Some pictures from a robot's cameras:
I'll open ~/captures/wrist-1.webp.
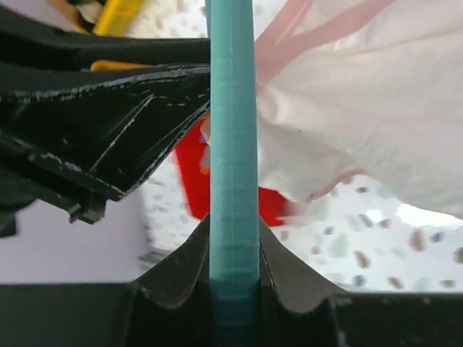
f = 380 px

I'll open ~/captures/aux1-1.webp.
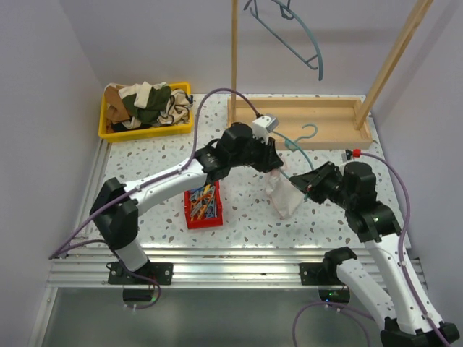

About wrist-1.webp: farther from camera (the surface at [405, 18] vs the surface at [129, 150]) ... the surface at [405, 18]
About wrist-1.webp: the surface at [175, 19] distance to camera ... 0.596 m
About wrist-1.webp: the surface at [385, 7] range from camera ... 0.285 m
